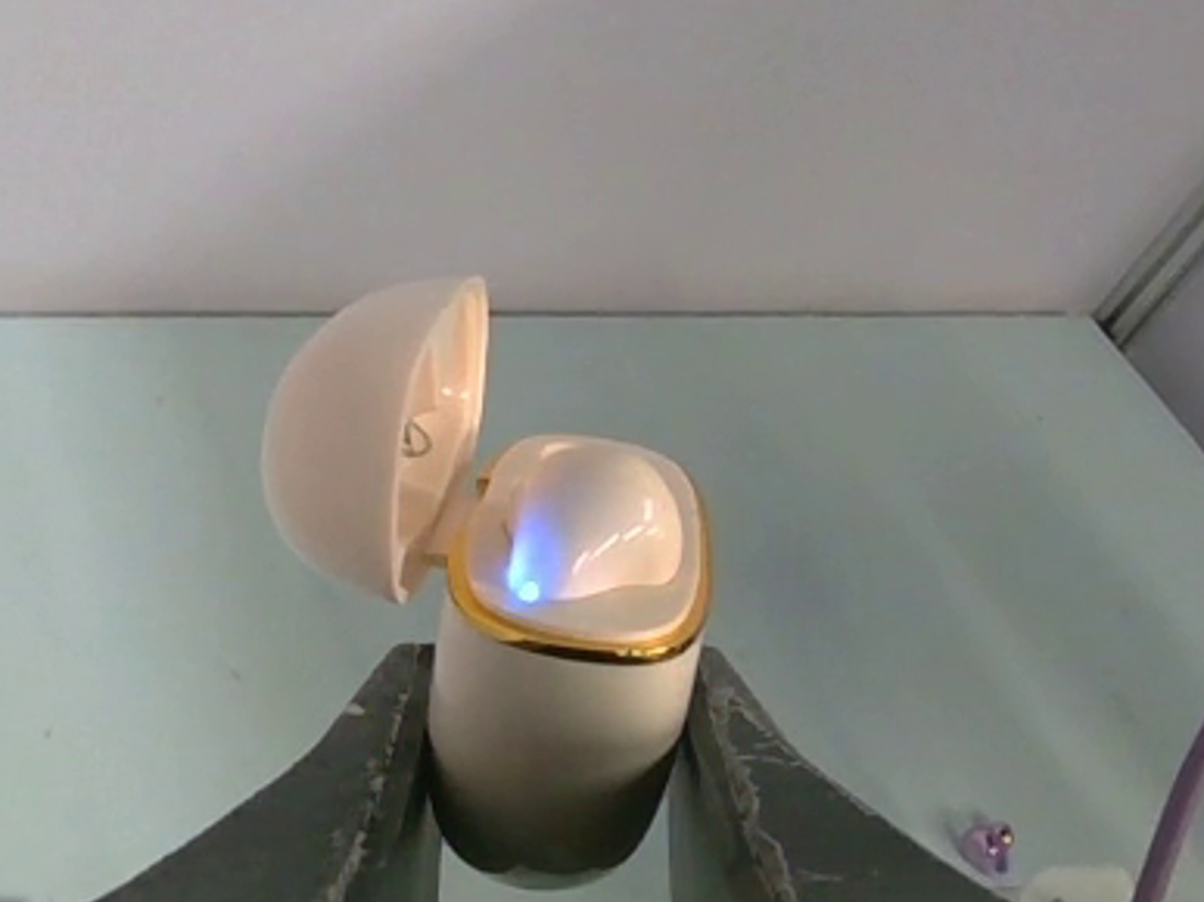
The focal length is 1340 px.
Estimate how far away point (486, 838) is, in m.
0.115
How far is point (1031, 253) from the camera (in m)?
0.943
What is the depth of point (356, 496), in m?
0.107
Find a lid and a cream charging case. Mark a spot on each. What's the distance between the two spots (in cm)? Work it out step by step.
Lid: at (374, 405), depth: about 10.8 cm
Cream charging case: at (558, 536), depth: about 11.0 cm
Gap across the image: about 1.8 cm
Depth gap = 11.0 - 10.8 = 0.2 cm
Distance = sqrt(gap across the image^2 + depth gap^2) = sqrt(1.8^2 + 0.2^2) = 1.8 cm
